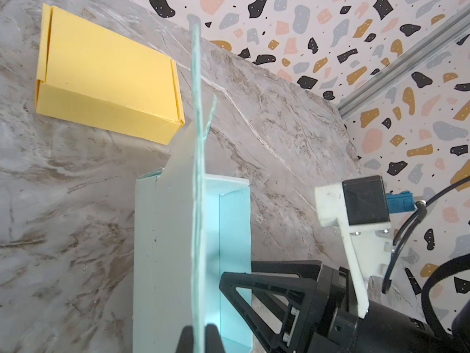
[request] I want a half-size crop that includes the yellow box at (107, 82). Which half do I discard, right or left?
[reply] right
[request] Which of the image's two halves, right or left, should you print if you want the yellow box at (107, 82) out of the print?
[reply] right
